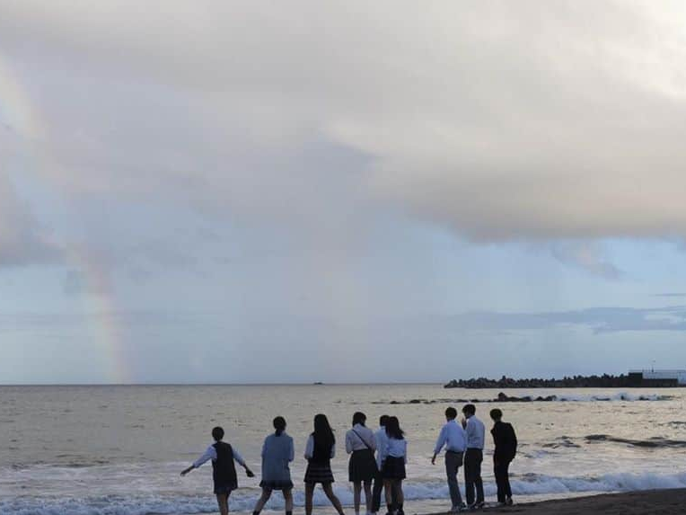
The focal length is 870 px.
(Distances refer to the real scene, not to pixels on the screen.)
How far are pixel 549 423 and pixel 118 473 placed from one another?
36.0 meters

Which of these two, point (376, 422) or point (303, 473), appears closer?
point (303, 473)

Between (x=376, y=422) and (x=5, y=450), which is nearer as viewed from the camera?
(x=5, y=450)

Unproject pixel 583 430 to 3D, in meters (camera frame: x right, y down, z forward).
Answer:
(14.03, 10.13, 50.56)

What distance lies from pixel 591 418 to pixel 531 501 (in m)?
46.7

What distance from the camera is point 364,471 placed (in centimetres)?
1585

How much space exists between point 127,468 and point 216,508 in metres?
10.8

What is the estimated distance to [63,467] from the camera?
32.0m

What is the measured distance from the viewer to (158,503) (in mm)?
21782

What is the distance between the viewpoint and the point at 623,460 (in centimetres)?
3279

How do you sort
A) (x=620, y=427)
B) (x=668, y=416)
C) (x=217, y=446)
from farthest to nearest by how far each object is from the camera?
(x=668, y=416) → (x=620, y=427) → (x=217, y=446)

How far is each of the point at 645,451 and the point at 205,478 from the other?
19862mm

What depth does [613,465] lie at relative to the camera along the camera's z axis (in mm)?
31208

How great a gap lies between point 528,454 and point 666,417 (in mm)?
33563

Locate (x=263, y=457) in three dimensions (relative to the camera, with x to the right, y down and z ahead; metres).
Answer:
(-1.39, 3.51, 15.30)

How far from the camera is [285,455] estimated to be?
15115mm

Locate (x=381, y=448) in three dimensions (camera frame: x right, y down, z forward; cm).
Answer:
(71, 353, 1605)

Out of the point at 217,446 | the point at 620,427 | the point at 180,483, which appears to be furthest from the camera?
the point at 620,427

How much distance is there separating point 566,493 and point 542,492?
689mm

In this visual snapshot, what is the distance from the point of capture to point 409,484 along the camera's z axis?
2473cm

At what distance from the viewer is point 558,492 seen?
80.5ft

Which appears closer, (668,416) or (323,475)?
(323,475)

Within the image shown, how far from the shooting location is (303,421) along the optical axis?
215 feet
